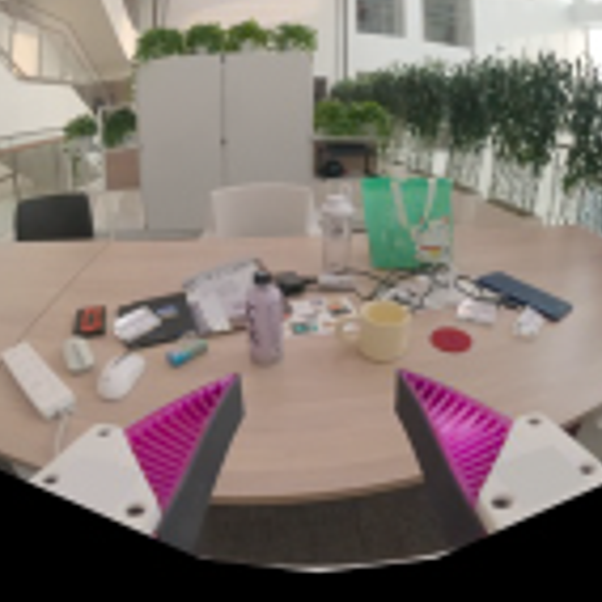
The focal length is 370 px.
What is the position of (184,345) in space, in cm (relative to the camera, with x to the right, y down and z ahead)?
(-23.3, 9.5, 71.7)

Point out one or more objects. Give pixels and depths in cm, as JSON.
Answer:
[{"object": "red round dish", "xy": [451, 337], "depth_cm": 73.4}, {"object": "translucent green plastic pitcher", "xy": [409, 218], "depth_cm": 98.3}, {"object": "small lilac bottle", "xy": [264, 320], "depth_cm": 62.4}]

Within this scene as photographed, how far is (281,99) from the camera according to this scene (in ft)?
9.495

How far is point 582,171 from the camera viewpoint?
2207 mm

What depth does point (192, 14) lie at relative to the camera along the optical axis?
5.942 m

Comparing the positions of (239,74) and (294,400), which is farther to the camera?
(239,74)

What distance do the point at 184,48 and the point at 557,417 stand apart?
11.643 ft

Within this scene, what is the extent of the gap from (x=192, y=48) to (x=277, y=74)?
0.832m

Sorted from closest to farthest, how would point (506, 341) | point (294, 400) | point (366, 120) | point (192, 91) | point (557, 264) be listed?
1. point (294, 400)
2. point (506, 341)
3. point (557, 264)
4. point (192, 91)
5. point (366, 120)

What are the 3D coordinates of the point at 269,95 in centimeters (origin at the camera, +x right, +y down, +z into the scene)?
(-29.9, -176.8, 286.2)

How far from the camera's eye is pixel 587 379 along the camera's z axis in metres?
0.545

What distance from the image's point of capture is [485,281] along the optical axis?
94.3cm

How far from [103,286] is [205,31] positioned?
284.4cm

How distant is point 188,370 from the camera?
64.9 centimetres

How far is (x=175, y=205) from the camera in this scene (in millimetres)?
3187

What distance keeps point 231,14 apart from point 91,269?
781.2 cm

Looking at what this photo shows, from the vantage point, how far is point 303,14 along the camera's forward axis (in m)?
6.229

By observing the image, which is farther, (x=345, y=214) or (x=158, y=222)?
(x=158, y=222)
